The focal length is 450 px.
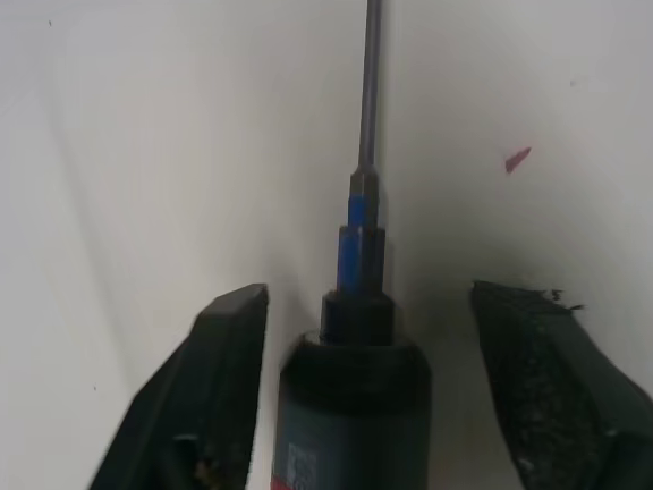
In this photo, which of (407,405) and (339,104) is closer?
(407,405)

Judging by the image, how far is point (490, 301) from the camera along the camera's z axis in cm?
9.2

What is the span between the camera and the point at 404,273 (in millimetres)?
104

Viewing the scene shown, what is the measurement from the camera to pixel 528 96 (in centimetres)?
9.8

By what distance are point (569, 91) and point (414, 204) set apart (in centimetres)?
4.1

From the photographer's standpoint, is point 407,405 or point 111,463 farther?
point 407,405

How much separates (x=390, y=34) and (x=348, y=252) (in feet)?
0.177

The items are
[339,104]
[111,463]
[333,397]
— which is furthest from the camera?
[339,104]

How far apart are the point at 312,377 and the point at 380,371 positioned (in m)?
0.013

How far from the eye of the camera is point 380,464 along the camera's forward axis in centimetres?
7.9

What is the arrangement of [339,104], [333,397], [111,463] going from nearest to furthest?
1. [111,463]
2. [333,397]
3. [339,104]

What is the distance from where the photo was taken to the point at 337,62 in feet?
0.375

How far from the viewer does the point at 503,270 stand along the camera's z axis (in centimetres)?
9.7

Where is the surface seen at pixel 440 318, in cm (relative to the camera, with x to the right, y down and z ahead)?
(2.6, 1.7, 10.0)

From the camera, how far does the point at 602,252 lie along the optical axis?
90 millimetres

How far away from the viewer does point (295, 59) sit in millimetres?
120

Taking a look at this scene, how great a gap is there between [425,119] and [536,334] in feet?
0.185

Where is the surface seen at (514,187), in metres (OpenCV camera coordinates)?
(0.041, -0.013, 0.098)

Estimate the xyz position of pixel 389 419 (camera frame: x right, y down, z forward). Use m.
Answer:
(0.012, 0.032, 0.081)

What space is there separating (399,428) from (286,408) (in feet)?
0.075

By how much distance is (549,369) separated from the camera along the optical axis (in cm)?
6.7

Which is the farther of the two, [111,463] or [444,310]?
[444,310]

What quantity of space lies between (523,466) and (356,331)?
3.8cm
